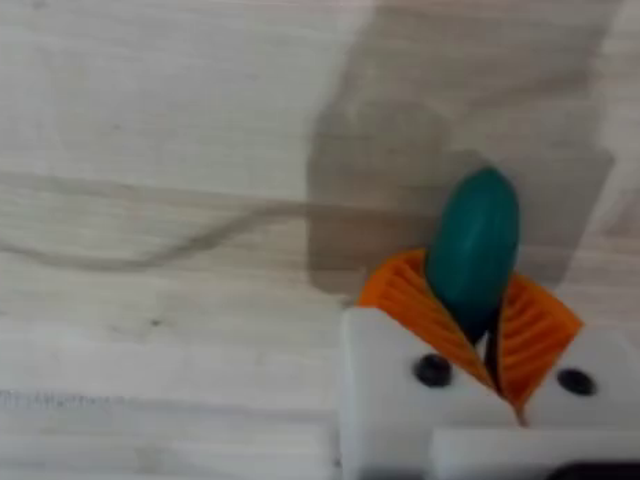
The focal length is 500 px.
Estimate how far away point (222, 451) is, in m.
0.30
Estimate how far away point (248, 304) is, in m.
0.22
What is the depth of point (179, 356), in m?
0.24
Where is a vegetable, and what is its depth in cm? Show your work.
Location: (476, 240)
Endpoints: (433, 238), (514, 265)
Apparent size = √((514 - 433)² + (265 - 238)²) = 85 px
Actual size ≈ 3.0 cm
Distance from the camera = focal length × actual size / apparent size = 500 × 3.0 / 85 = 17.6 cm
